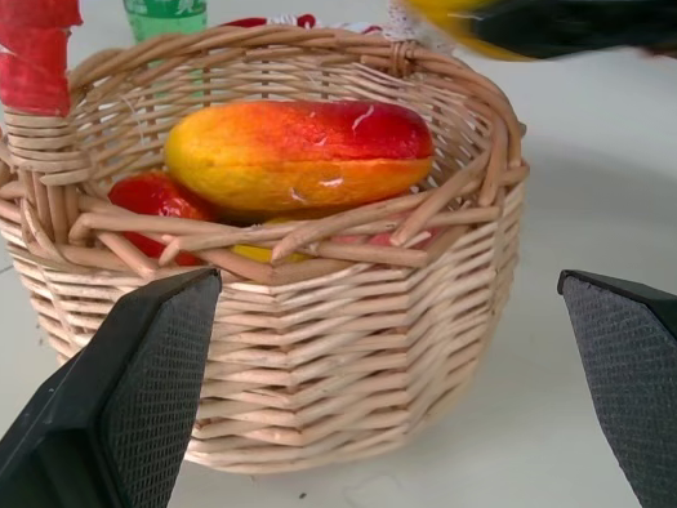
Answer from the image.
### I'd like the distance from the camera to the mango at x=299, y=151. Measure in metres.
0.203 metres

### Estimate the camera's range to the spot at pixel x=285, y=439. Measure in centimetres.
16.8 centimetres

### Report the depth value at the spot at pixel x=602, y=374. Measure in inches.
3.5 inches

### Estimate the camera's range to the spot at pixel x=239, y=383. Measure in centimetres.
15.2 centimetres

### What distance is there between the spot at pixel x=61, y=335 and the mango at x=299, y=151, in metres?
0.107 metres

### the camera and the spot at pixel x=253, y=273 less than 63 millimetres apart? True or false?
false

